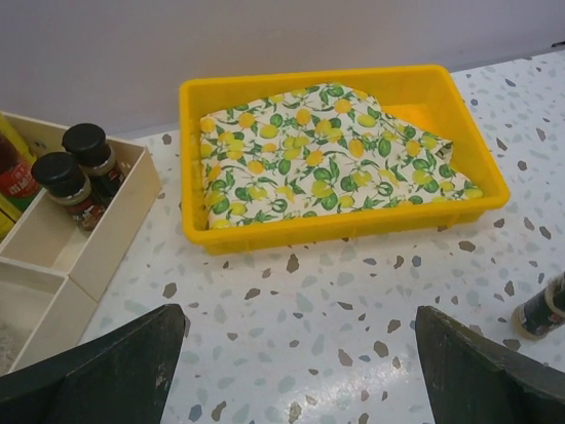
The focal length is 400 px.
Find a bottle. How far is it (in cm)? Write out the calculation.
Location: (58, 171)
Edges: (56, 202), (86, 176)
Span in the image = sqrt((86 - 56)**2 + (202 - 176)**2) = 40 px
Physical span ~ 3.8 cm
Distance = focal length * physical span / span in the image = 400 * 3.8 / 40 = 38.0 cm
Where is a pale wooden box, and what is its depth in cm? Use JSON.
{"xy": [50, 271], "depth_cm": 36.7}
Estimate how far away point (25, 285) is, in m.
0.424
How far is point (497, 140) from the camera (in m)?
0.594
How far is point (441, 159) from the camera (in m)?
0.521
